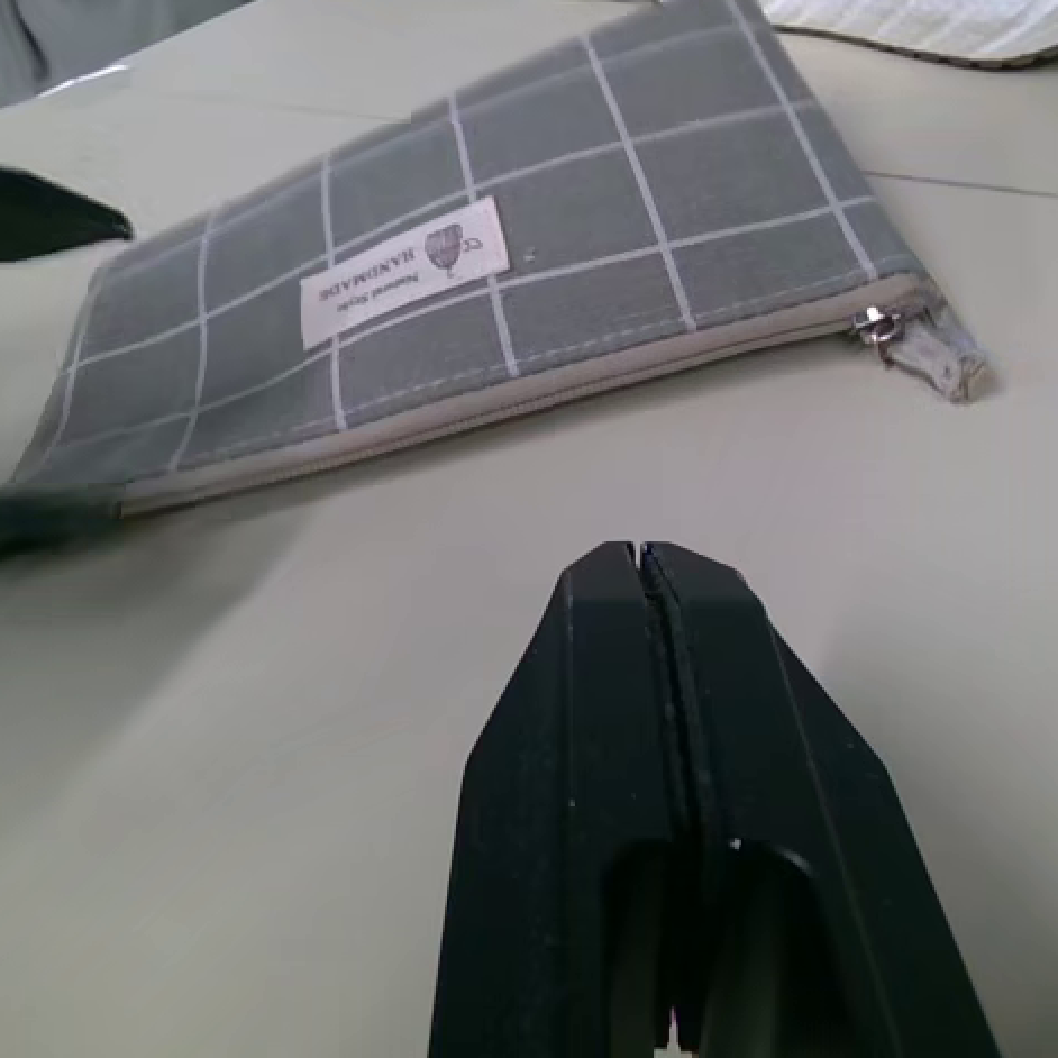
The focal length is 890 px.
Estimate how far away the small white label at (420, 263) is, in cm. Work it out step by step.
Real size ≈ 5.5 cm
Edge pixels: (301, 310), (502, 231)
Size in the image = √((502 - 301)² + (310 - 231)²) = 216 px
Distance = focal length · real size / size in the image = 890 · 5.5 / 216 = 22.7 cm
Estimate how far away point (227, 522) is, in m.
0.200
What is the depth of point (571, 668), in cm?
6.9
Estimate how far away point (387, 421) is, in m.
0.193
